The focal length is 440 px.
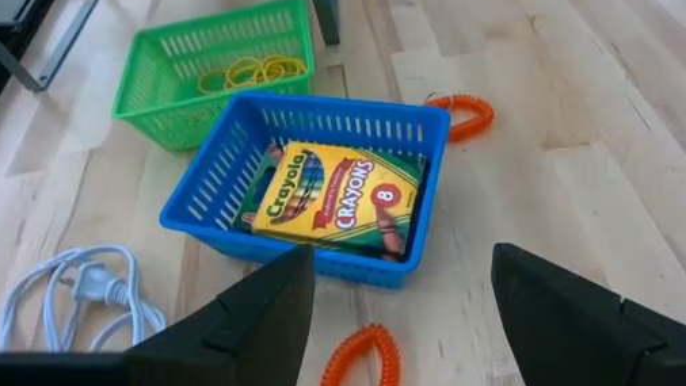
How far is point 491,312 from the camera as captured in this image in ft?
0.813

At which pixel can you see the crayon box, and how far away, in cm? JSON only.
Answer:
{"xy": [330, 199], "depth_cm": 27.1}

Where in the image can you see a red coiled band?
(365, 371)

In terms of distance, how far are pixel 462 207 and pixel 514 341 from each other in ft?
0.670

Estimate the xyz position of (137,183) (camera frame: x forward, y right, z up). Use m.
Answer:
(0.359, -0.164, 0.008)

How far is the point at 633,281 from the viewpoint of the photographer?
0.242 m

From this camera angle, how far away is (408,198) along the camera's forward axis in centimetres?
26.1

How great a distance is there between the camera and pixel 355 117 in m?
0.292

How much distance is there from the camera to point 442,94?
35.7cm

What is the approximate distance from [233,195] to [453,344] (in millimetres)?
170

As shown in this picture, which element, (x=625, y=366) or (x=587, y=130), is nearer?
(x=625, y=366)

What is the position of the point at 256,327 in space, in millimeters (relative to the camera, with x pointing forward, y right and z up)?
(67, -13, -20)

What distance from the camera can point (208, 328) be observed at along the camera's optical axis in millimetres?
65

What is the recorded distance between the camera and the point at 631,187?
277 millimetres

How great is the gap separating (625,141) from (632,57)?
0.096 m

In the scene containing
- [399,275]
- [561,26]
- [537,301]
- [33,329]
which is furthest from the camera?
[561,26]

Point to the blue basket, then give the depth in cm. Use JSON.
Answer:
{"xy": [198, 199], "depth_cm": 27.9}

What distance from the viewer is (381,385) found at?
0.760ft

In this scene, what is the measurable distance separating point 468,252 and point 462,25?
24.0cm

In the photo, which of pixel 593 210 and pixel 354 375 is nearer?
pixel 354 375
